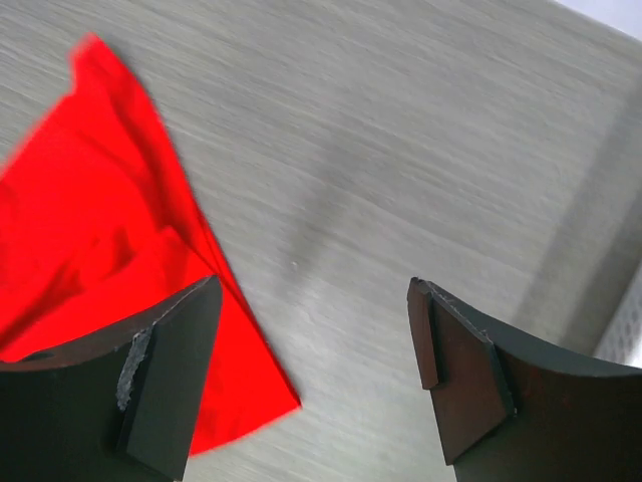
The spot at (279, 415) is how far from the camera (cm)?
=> 30.3 cm
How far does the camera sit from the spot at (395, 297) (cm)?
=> 30.1 cm
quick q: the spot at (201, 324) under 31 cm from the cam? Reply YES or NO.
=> YES
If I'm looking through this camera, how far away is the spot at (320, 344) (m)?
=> 0.303 m
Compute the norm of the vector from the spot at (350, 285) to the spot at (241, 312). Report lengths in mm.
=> 86 mm
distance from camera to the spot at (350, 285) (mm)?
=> 301 mm
